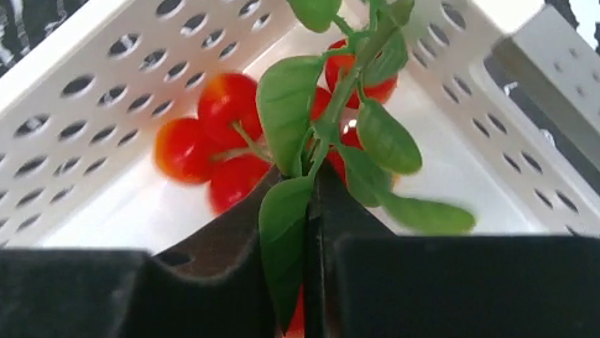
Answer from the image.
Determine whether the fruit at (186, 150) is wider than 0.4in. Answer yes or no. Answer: yes
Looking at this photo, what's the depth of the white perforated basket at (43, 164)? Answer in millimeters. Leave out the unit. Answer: 137
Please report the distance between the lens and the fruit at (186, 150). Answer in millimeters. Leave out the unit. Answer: 160
